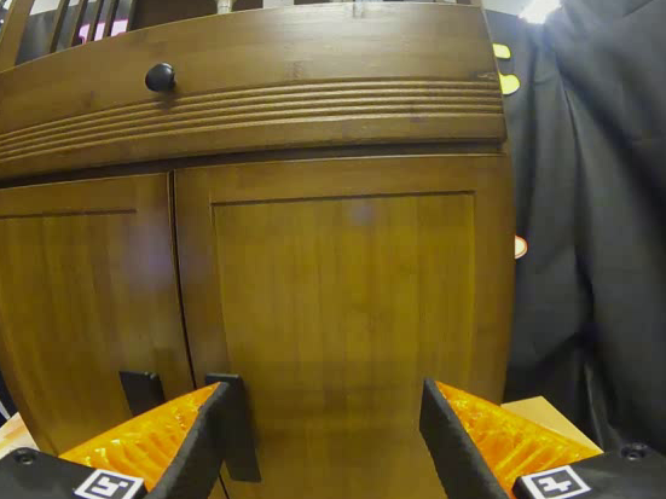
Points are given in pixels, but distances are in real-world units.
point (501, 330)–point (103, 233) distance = 31.4 centimetres
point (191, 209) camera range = 26.3 centimetres
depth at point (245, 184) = 26.0 centimetres
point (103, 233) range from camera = 26.5 centimetres
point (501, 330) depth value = 26.4 centimetres
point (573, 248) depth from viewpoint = 85.3 centimetres
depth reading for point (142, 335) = 27.8 centimetres
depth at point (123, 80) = 24.4 centimetres
